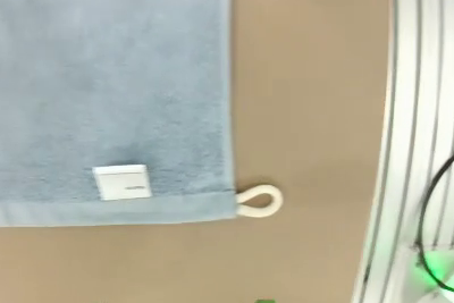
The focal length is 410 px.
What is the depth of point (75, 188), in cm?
27.1
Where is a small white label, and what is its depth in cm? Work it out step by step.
Pixel: (122, 182)
Edges: (96, 184), (148, 180)
Apparent span = √((148 − 96)² + (184 − 180)²) = 52 px
Real span ≈ 3.5 cm
Distance = focal length × real span / apparent span = 410 × 3.5 / 52 = 27.6 cm
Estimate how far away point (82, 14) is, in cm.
22.9
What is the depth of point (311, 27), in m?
0.230
